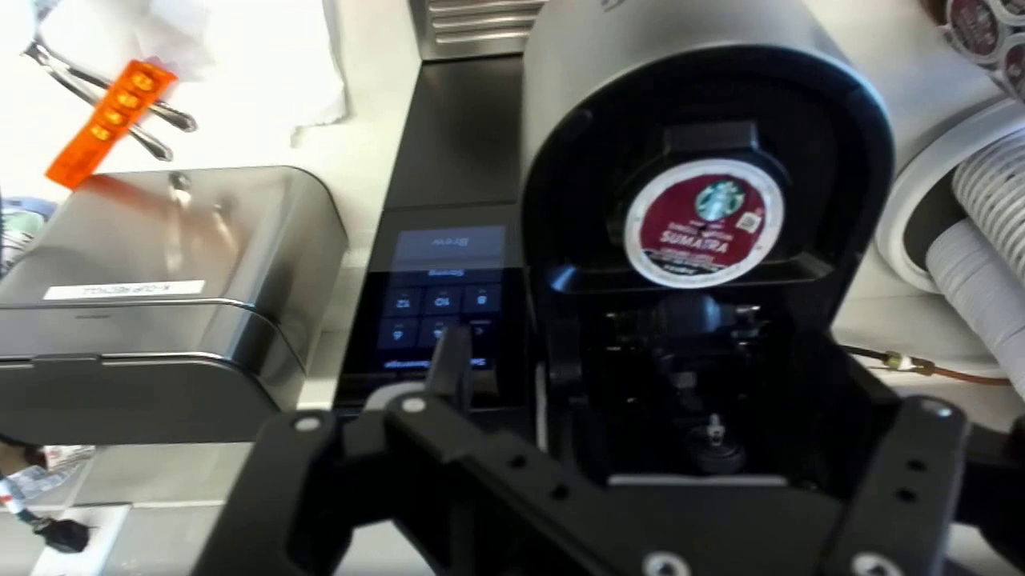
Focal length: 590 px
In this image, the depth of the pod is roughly 19 centimetres.
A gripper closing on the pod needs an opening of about 5 centimetres.
